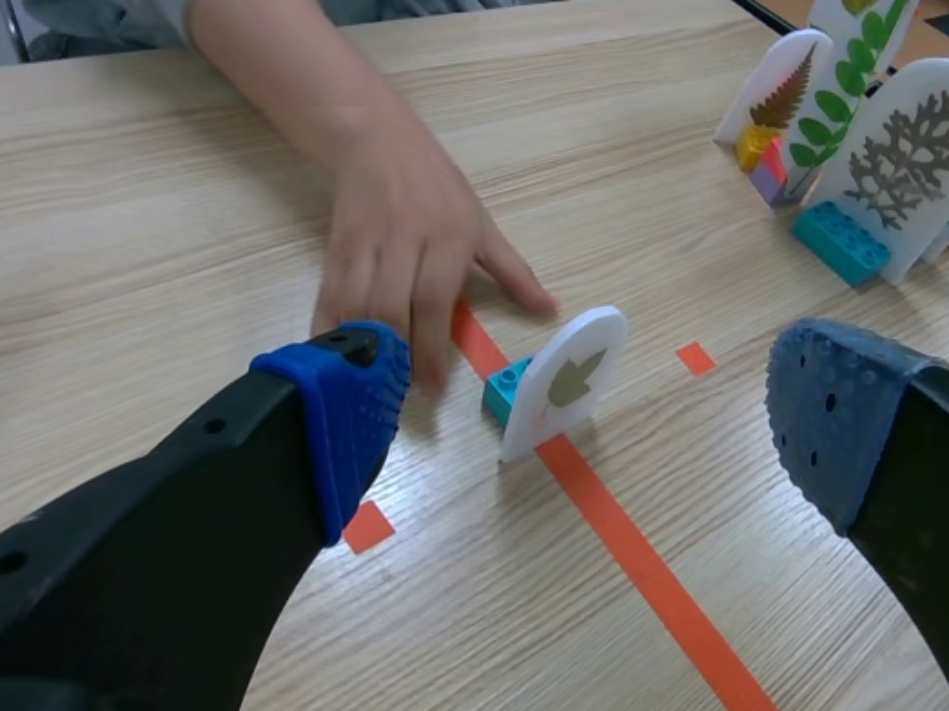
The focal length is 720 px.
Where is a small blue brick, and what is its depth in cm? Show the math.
Position in the image: (846, 247)
Opposite edges: (806, 211), (875, 273)
Span in pixels = √((875 - 806)² + (273 - 211)²) = 93 px
Physical span ≈ 6.7 cm
Depth = focal length · physical span / span in pixels = 720 · 6.7 / 93 = 51.9 cm
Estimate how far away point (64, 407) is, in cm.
32.0
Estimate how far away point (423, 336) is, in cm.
35.6
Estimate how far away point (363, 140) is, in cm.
37.5
